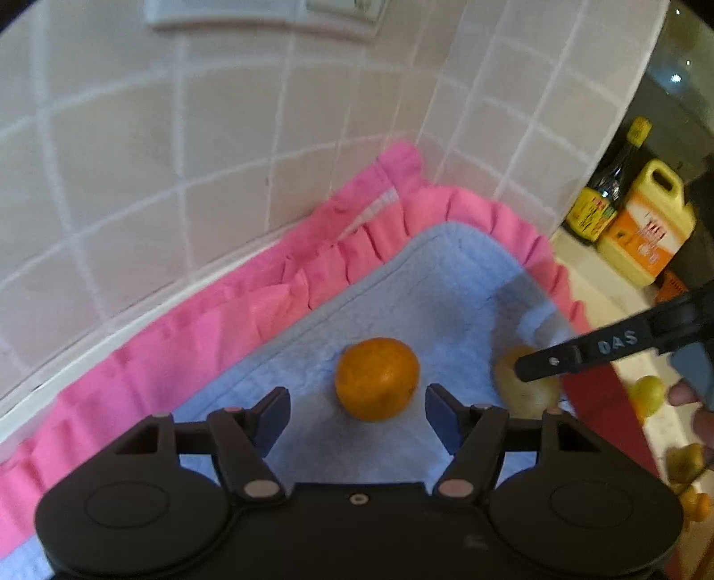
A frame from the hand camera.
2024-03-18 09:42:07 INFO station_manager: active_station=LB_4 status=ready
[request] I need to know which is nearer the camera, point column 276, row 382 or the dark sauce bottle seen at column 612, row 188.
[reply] Point column 276, row 382.
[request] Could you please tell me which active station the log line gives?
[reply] The active station in the log line is LB_4.
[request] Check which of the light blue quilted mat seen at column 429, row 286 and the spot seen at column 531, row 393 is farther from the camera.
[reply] The light blue quilted mat.
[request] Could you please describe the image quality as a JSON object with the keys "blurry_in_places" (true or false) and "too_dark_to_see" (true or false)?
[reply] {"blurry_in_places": true, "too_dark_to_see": false}
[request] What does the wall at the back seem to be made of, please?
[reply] Ceramic tiles
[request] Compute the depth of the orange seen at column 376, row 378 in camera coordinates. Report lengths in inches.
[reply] About 7.9 inches.
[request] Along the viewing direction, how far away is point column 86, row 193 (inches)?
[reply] About 4.9 inches.
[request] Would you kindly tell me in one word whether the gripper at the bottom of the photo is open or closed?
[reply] Open
